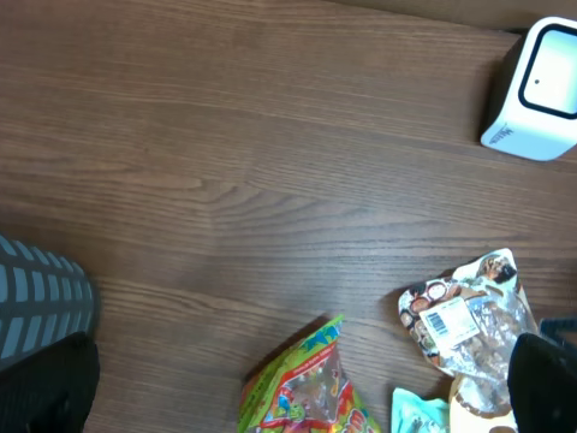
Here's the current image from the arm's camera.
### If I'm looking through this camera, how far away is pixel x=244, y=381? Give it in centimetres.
~40.3 cm

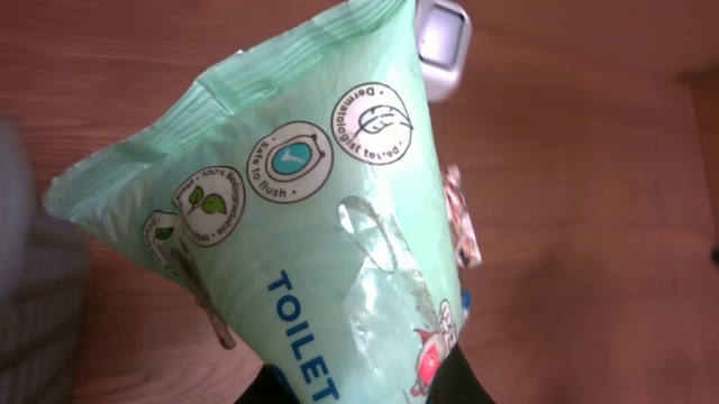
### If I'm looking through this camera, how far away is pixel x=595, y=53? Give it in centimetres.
~78.1 cm

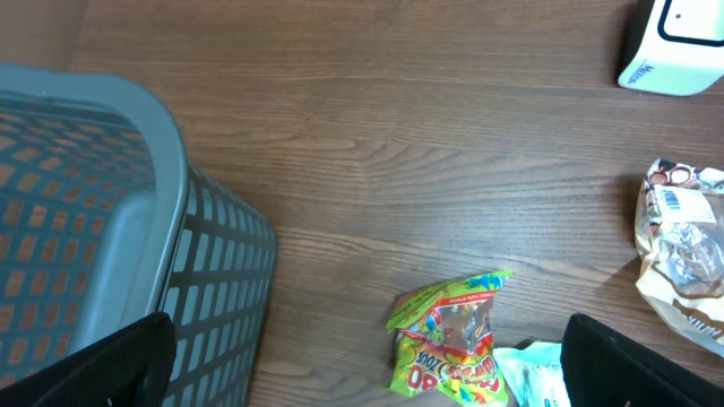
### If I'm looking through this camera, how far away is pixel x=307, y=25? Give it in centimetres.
~52.4 cm

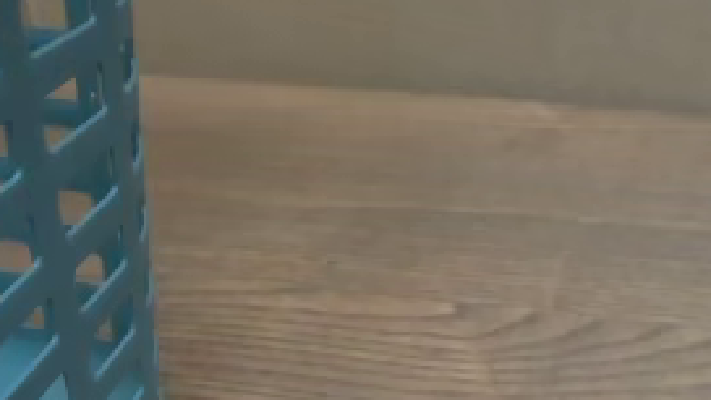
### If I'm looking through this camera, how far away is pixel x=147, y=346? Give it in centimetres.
~25.5 cm

